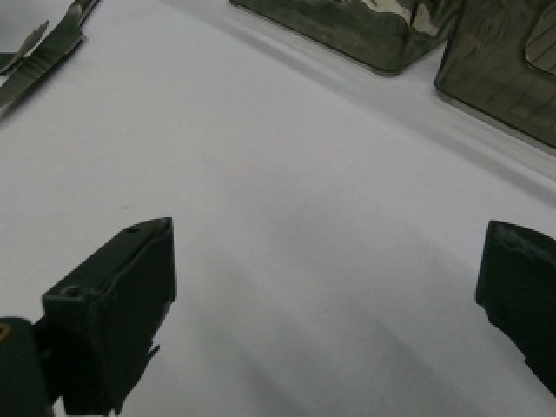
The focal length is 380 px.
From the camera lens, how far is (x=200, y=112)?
0.198 m

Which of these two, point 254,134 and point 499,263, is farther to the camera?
point 254,134

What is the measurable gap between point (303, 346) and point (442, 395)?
1.69 inches

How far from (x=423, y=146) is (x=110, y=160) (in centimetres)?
14.6

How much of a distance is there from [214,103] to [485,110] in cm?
13.8

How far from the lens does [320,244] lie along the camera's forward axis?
0.472 ft

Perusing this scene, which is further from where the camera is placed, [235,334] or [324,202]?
[324,202]

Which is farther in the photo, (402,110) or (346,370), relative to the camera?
(402,110)

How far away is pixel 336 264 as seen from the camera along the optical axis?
138 mm

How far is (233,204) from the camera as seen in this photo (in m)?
0.158

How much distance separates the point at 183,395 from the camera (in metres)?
0.112

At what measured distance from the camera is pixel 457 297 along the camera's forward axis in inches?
5.03

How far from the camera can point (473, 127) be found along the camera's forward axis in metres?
0.182

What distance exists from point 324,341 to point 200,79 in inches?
6.39

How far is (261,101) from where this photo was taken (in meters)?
0.201

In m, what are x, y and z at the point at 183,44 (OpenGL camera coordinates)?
(-0.060, 0.105, -0.242)

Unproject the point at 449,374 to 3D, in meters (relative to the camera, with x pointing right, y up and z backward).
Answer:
(0.052, -0.050, -0.112)
